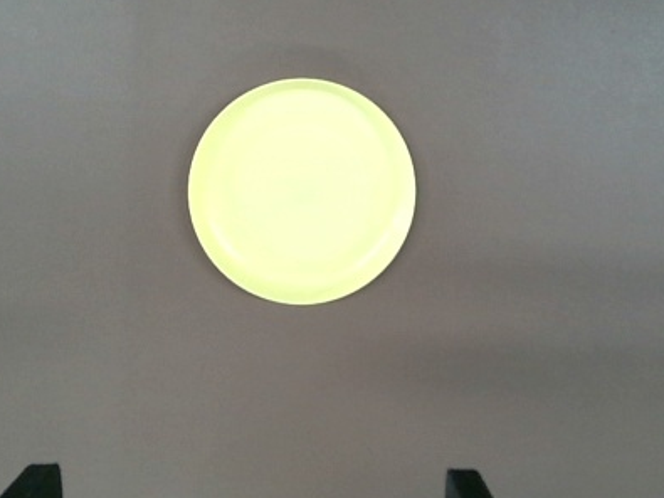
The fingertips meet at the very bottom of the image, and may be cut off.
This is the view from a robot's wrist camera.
Prompt: Next target the yellow plate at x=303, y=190: what gripper-frame move gets the fingertips there? Give it in m. Return JSON. Count left and down and forward as positive.
Response: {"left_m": -0.01, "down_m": -0.06, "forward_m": 0.39}

